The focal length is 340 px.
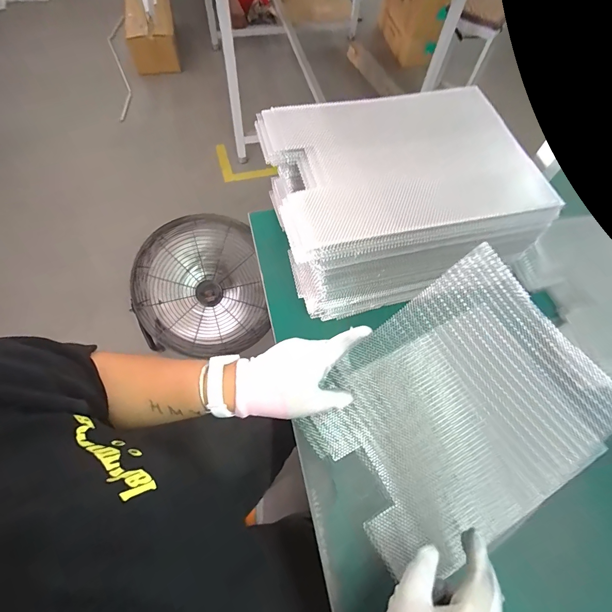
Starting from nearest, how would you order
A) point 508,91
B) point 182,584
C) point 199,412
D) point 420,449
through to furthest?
1. point 199,412
2. point 420,449
3. point 182,584
4. point 508,91

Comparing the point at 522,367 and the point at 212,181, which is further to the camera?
the point at 212,181

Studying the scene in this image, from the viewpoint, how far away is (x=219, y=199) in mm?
1757

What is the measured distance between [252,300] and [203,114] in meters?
1.288

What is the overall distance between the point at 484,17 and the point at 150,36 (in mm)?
1611

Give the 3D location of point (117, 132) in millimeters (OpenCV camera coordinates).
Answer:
(-953, -877, 1733)

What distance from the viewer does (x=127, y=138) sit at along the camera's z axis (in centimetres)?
174.1

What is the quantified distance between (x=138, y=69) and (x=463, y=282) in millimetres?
2257

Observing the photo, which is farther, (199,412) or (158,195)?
(158,195)

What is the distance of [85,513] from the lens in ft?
0.988

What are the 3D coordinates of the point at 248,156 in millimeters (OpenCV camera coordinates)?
(-278, -721, 1650)

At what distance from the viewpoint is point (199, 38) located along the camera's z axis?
1820 millimetres

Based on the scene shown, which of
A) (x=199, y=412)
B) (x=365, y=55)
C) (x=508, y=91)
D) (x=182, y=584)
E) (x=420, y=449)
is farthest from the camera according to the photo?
(x=365, y=55)

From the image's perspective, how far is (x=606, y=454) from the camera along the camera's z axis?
0.458 m

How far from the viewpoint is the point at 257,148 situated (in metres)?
1.603

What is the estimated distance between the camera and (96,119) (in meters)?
1.711

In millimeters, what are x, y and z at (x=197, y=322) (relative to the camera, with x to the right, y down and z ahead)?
(-329, 50, 1042)

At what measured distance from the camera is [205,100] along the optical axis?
181.8cm

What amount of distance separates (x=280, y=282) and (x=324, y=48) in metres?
1.894

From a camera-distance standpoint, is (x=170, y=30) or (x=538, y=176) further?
(x=170, y=30)

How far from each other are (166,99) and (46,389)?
2.027 m

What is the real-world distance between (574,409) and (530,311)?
118mm

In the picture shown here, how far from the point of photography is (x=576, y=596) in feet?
1.282
